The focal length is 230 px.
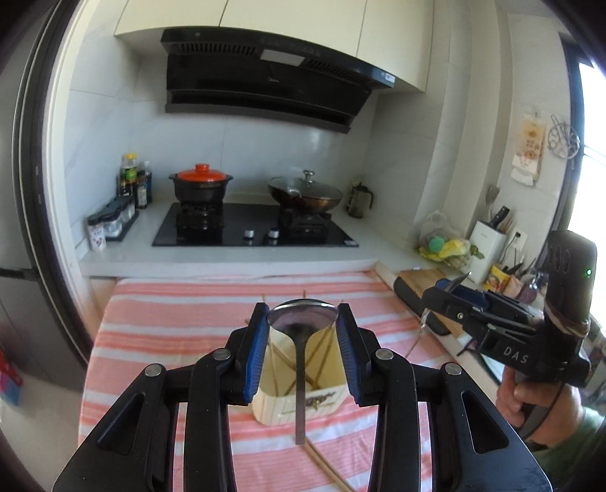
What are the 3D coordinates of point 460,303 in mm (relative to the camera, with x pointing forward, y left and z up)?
(141, -119, -39)

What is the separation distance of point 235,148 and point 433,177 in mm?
912

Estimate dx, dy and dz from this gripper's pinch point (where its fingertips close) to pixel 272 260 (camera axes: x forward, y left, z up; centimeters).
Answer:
(56.5, 8.5, 0.4)

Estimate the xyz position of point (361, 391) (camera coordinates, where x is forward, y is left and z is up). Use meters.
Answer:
(0.063, -0.019, -0.045)

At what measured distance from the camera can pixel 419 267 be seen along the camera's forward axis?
83.6 cm

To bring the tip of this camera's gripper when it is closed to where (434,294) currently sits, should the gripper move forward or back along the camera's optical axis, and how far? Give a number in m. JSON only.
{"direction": "forward", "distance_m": 0.032}

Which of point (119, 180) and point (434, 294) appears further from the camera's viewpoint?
point (119, 180)

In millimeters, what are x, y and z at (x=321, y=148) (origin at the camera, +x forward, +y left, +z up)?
(1150, -110, 538)

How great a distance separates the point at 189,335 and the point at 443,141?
1.124 m

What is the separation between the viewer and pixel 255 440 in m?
0.284

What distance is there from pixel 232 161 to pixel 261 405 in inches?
40.95

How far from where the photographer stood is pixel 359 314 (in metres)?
0.623

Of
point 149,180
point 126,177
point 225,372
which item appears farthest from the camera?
point 149,180

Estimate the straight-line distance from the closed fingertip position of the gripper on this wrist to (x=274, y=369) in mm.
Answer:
278

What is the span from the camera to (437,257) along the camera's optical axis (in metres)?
0.862

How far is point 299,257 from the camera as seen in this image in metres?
0.747

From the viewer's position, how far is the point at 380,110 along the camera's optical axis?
1074 millimetres

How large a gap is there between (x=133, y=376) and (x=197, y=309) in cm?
24.1

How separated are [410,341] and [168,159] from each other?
3.929 ft

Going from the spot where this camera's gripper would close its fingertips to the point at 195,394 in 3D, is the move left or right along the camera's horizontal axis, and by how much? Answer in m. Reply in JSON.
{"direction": "left", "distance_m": 0.031}

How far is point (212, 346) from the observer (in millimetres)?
439

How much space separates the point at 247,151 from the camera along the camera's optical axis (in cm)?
104.2

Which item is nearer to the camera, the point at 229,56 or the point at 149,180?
the point at 229,56

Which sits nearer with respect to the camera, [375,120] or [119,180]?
[119,180]

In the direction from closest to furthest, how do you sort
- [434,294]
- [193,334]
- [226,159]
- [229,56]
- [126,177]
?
[434,294]
[193,334]
[229,56]
[126,177]
[226,159]

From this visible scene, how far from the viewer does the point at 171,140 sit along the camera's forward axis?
88.0 cm

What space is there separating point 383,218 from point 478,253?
0.505 meters
